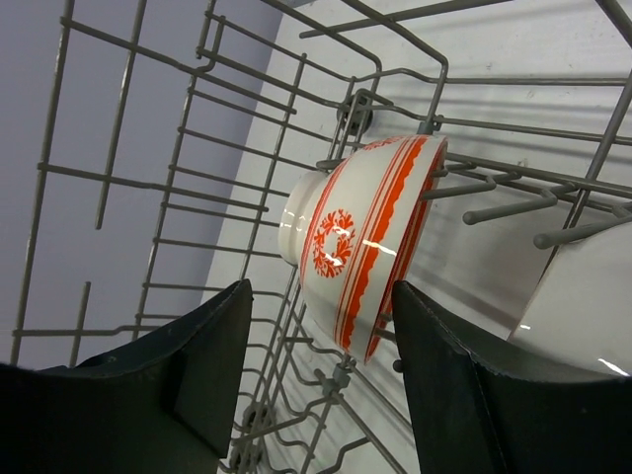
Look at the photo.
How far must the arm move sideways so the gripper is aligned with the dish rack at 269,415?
left: 2.2 in
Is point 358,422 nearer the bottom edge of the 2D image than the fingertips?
yes
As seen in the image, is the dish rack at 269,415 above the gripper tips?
no
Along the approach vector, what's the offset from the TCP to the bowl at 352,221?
0.7 in
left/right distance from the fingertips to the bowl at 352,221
right: 0.5 in
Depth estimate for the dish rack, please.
15.8 in
